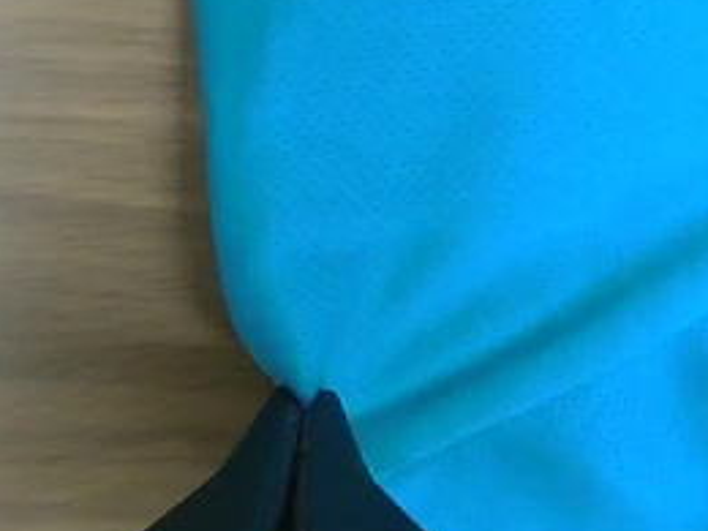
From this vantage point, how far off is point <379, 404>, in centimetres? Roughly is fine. It's about 15 centimetres away.
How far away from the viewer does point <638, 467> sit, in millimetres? That's 164 millimetres.
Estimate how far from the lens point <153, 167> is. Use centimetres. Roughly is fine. Maybe 14 centimetres.
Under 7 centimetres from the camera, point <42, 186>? no
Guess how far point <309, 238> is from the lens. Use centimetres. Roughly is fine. 14 centimetres or so.
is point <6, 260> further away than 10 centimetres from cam yes
